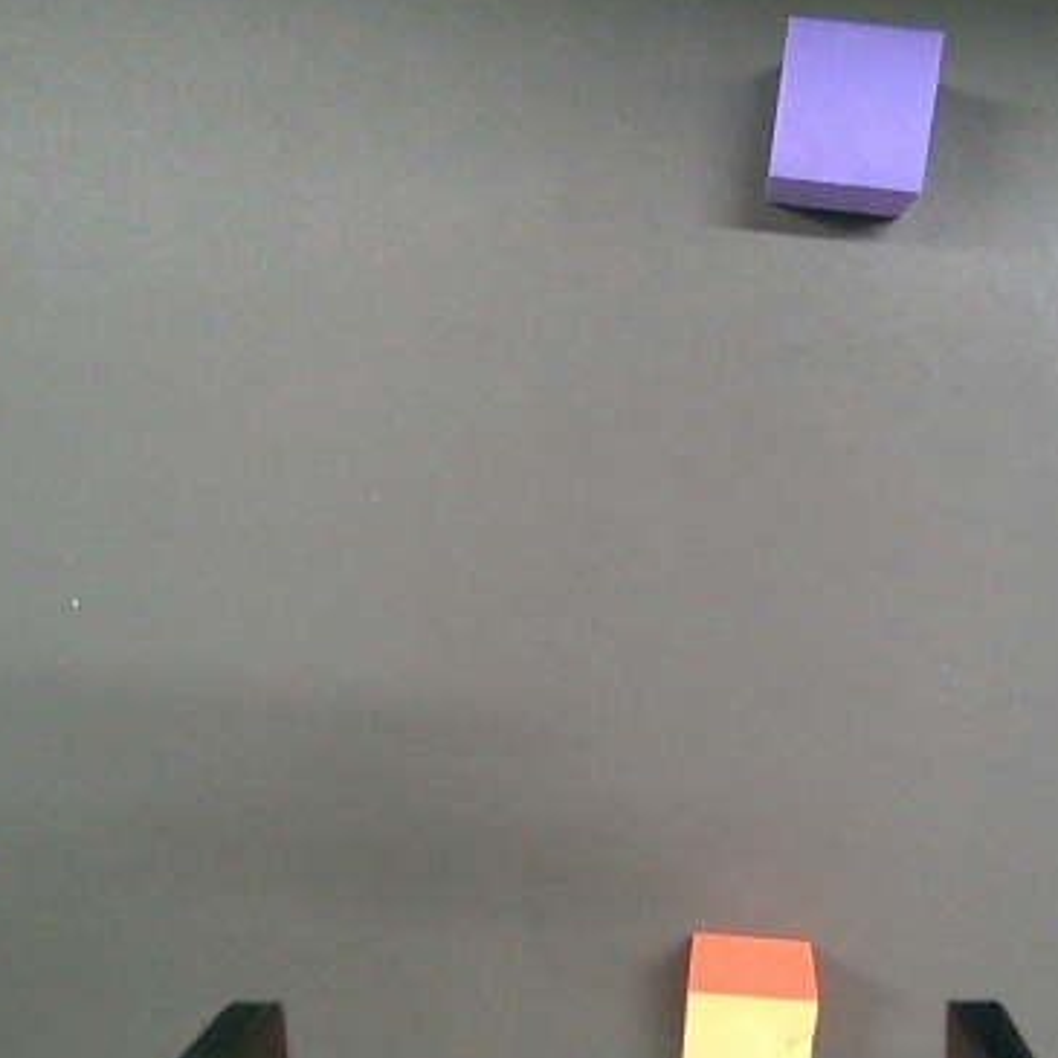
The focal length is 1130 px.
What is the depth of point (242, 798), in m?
0.575
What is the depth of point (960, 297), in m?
0.502
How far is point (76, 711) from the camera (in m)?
0.571
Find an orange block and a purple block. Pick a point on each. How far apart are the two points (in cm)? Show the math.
Orange block: pixel (749, 1053), depth ≈ 51.8 cm
Purple block: pixel (856, 97), depth ≈ 43.3 cm
Difference in the image plane ≈ 40.3 cm
Depth difference = 51.8 - 43.3 = 8.5 cm
Straight-line distance = √(difference in the image plane² + depth difference²) = √(40.3² + 8.5²) = 41.2 cm
